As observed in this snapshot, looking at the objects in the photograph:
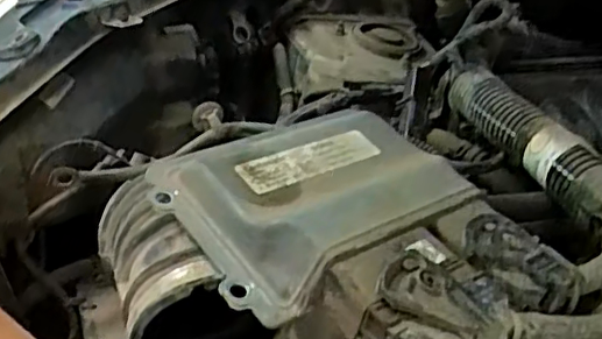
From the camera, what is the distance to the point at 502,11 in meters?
0.50

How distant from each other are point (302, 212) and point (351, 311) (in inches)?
1.90

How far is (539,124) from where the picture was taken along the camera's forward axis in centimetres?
38.2

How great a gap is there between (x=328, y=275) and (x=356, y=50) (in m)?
0.61

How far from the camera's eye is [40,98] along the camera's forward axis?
29.26 inches

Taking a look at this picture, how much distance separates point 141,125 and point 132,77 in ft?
0.35

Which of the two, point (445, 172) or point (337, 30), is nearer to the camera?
point (445, 172)

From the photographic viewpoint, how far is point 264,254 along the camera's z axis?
28.4 cm

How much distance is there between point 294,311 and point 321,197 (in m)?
0.05

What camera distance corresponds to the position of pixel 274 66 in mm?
862

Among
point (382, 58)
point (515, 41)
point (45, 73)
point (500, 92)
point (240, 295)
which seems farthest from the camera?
point (382, 58)

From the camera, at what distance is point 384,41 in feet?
2.94

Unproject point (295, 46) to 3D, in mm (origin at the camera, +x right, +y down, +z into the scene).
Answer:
(-8, -160, 913)

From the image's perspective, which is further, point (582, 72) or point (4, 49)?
point (4, 49)

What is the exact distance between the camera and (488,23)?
501 millimetres

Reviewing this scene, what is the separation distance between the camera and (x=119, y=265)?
1.063ft

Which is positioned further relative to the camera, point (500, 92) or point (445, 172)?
point (500, 92)

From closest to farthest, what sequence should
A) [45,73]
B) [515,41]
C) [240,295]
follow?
[240,295], [515,41], [45,73]

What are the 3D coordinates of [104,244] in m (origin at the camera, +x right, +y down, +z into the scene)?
(-0.103, 0.039, 0.367)

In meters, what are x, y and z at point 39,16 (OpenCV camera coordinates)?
(-0.281, -0.164, 0.746)

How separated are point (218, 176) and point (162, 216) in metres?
0.03

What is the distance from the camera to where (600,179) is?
1.134 feet

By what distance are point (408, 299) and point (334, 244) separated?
3.6cm
